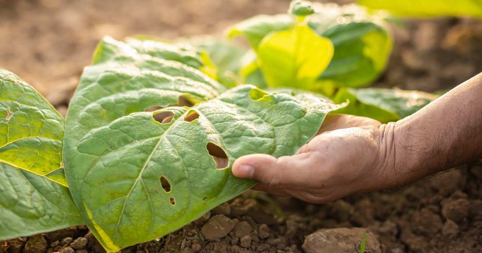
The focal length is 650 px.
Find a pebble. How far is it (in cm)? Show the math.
Position in the image: (217, 227)
Edge pixels: (202, 233), (237, 219)
Span in pixels = √((237 - 202)² + (233 - 219)²) = 38 px
Actual span ≈ 3.8 cm
Distance = focal length · actual span / span in pixels = 650 · 3.8 / 38 = 65.0 cm
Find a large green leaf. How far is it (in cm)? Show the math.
Position in the image: (382, 102)
Edge pixels: (333, 99), (435, 98)
Span in pixels = √((435 - 333)² + (99 - 98)²) = 102 px
Actual span ≈ 12.0 cm
Distance = focal length · actual span / span in pixels = 650 · 12.0 / 102 = 76.5 cm
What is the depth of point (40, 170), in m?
0.60
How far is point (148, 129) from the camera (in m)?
0.62
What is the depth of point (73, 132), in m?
0.61
